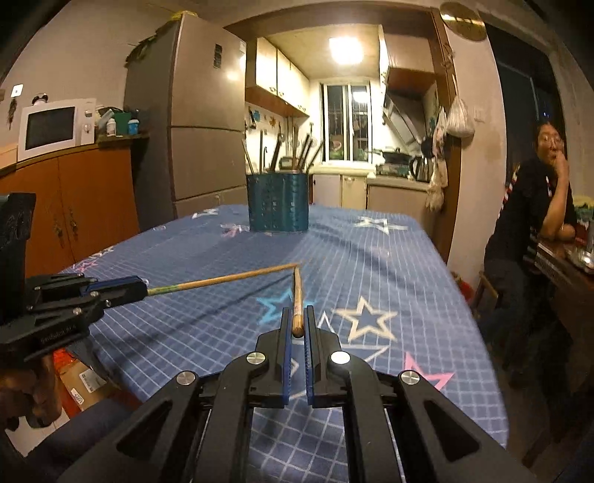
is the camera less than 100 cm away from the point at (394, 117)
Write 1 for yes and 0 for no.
0
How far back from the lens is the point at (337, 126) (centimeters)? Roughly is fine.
314 cm
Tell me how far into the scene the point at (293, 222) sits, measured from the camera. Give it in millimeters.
509 mm
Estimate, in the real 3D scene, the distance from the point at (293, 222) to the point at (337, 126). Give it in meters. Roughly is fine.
3.32 m
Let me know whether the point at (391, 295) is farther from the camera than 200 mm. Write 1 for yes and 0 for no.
1
